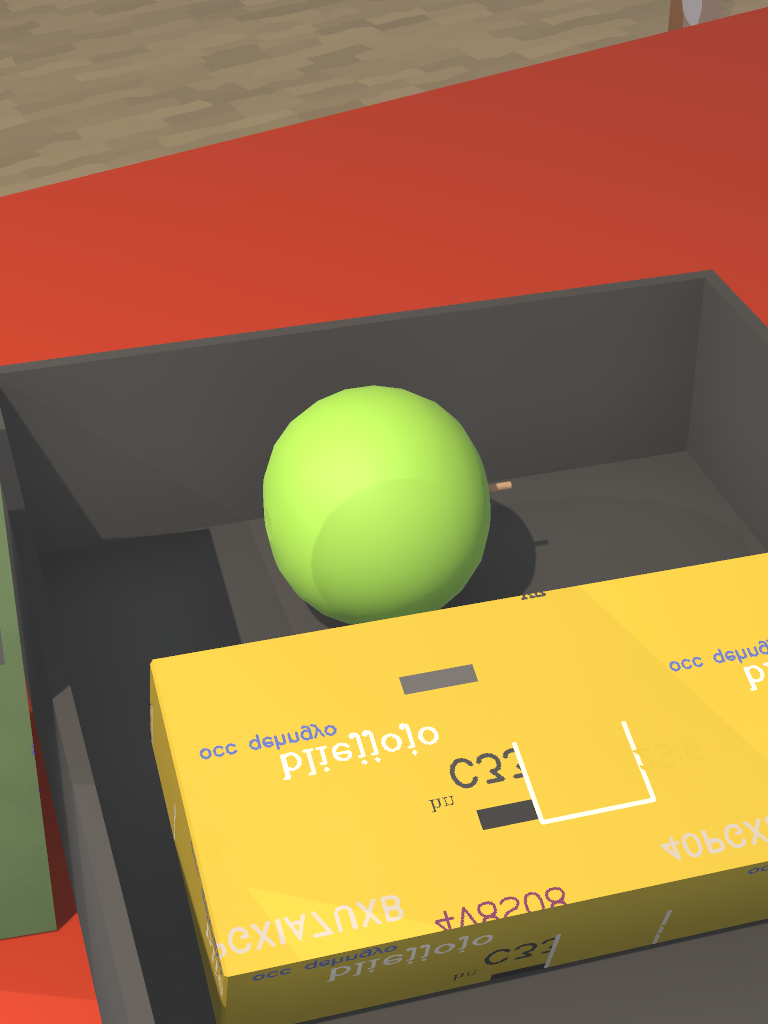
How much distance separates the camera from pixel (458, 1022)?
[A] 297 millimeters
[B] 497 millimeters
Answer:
B
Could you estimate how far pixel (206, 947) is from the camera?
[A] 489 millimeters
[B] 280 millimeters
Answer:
A
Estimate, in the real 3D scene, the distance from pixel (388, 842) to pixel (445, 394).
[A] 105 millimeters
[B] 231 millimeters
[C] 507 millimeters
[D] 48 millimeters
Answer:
B
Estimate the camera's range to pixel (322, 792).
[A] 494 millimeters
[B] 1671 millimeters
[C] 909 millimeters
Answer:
A
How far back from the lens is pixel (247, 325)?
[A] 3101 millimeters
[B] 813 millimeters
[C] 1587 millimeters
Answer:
B
